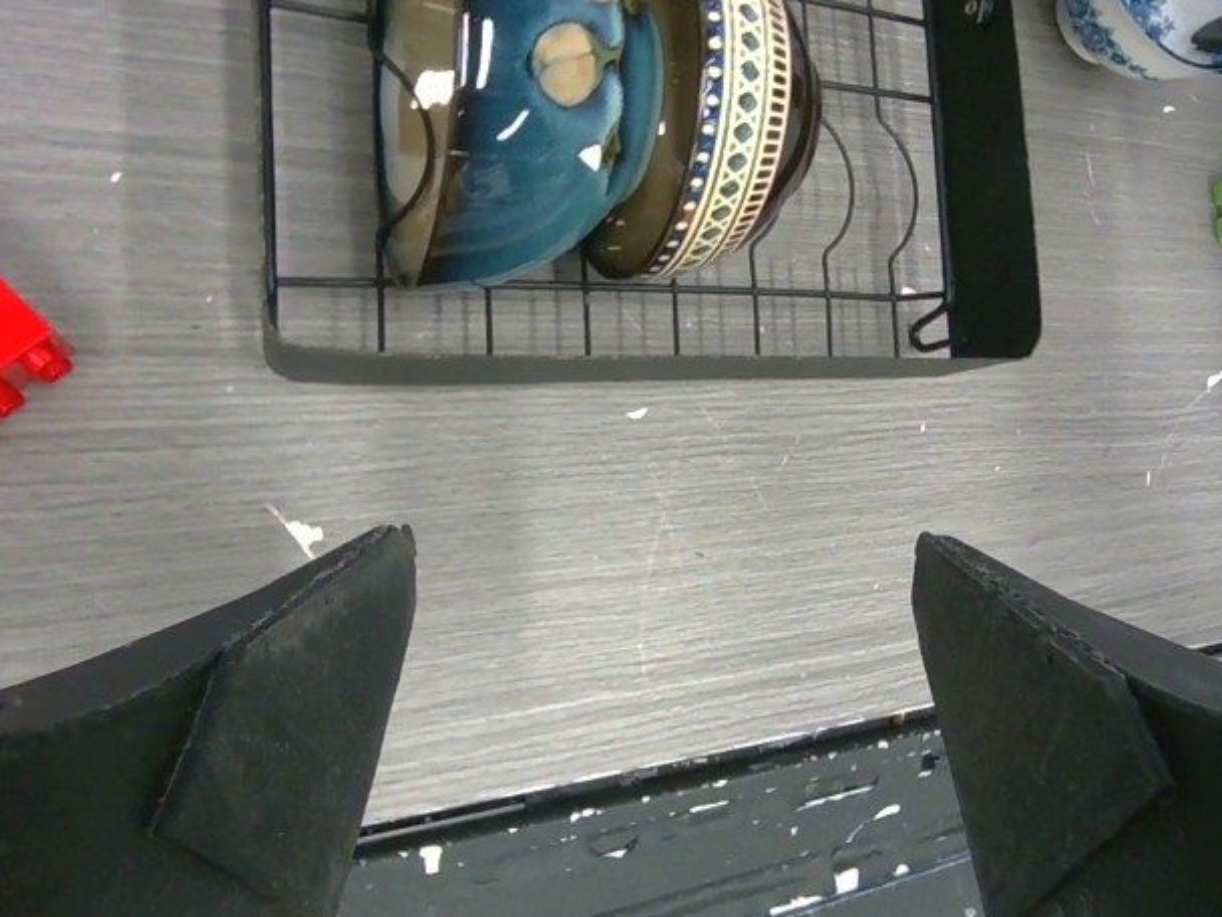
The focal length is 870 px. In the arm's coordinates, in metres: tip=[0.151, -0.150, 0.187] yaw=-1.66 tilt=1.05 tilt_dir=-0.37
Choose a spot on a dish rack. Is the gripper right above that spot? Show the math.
Dish rack: pixel (879, 288)
Going straight down, the gripper lands at: (445, 555)
Error right in the image ≈ 0.192 m
Error up in the image ≈ 0.123 m
Image right, in the arm's axes = (cos(yaw), sin(yaw)) = (cos(-1.66), sin(-1.66)) = (-0.089, -0.996)
Image up, in the arm's axes = (-sin(yaw), cos(yaw)) = (0.996, -0.089)
Move = error right * image right + error up * image up = 0.192 * (-0.089, -0.996) + 0.123 * (0.996, -0.089) = (0.105, -0.202) m
Target = tip + move = (0.151, -0.150) + (0.105, -0.202) = (0.256, -0.352) m
Length of the move = sqrt(0.105^2 + (-0.202)^2) = 0.228 m
Lined up (within 0.02 m)? 0.228 >= 0.02, so no
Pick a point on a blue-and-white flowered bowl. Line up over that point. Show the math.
Blue-and-white flowered bowl: pixel (1134, 11)
Going straight down, the gripper lands at: (445, 555)
Error right in the image ≈ 0.302 m
Error up in the image ≈ 0.258 m
Image right, in the arm's axes = (cos(yaw), sin(yaw)) = (cos(-1.66), sin(-1.66)) = (-0.089, -0.996)
Image up, in the arm's axes = (-sin(yaw), cos(yaw)) = (0.996, -0.089)
Move = error right * image right + error up * image up = 0.302 * (-0.089, -0.996) + 0.258 * (0.996, -0.089) = (0.230, -0.324) m
Target = tip + move = (0.151, -0.150) + (0.230, -0.324) = (0.381, -0.474) m
Length of the move = sqrt(0.230^2 + (-0.324)^2) = 0.397 m
Lined up to begin with (within 0.02 m)? 0.397 >= 0.02, so no
